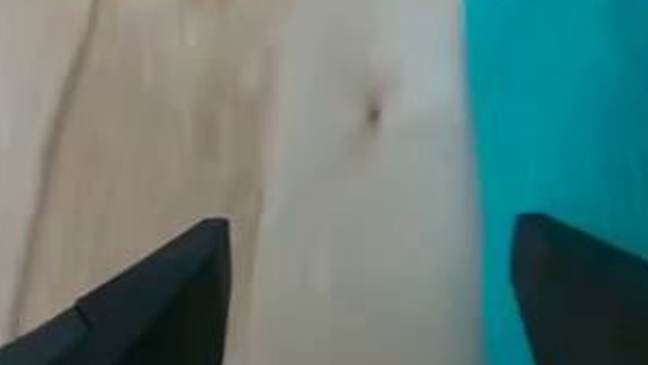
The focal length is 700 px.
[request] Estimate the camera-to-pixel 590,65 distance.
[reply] 12 cm
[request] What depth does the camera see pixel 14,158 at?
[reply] 15 cm
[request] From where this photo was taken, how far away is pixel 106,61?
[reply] 16 cm
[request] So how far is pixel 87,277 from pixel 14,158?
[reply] 3 cm
